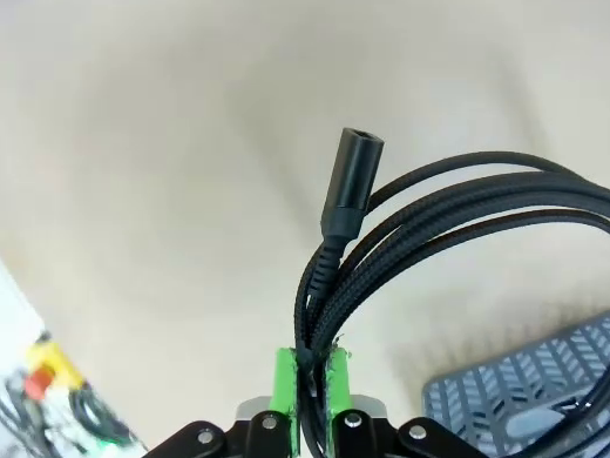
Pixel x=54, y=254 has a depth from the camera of 320 mm.
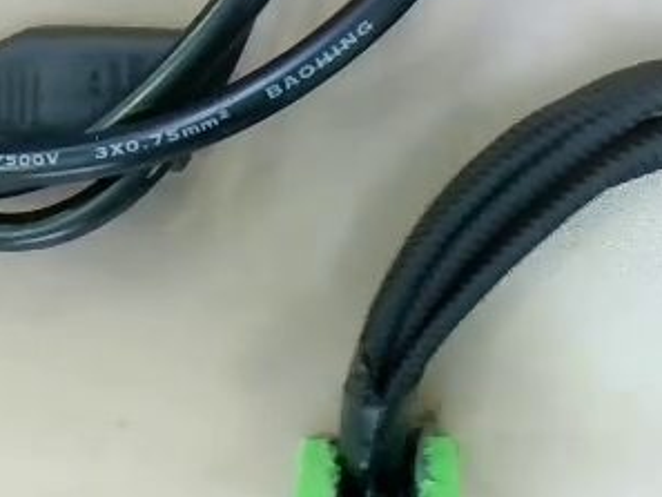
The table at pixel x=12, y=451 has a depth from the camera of 165 mm.
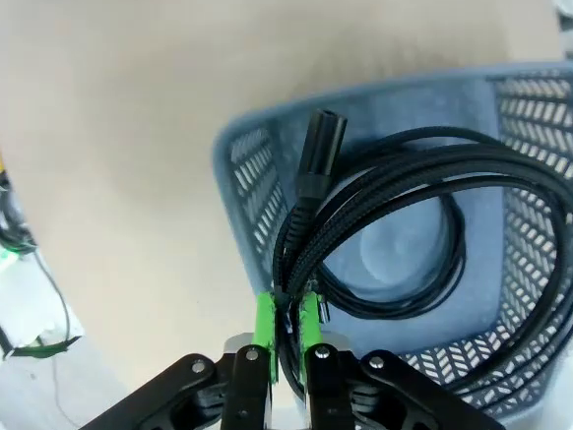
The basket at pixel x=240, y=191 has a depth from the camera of 188 mm.
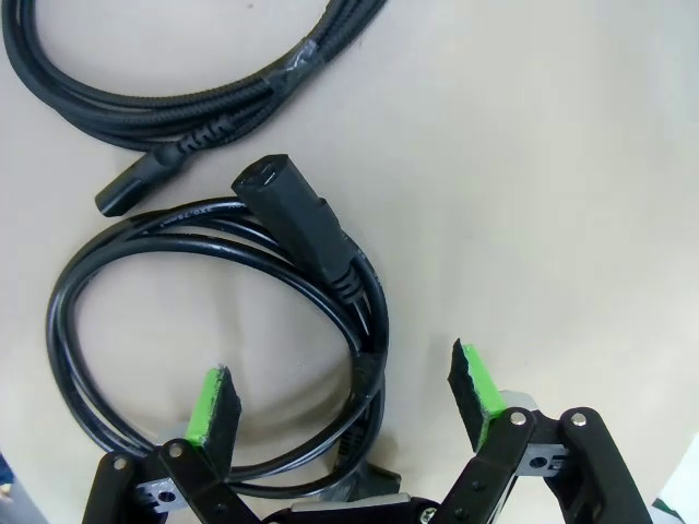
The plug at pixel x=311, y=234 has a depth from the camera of 121 mm.
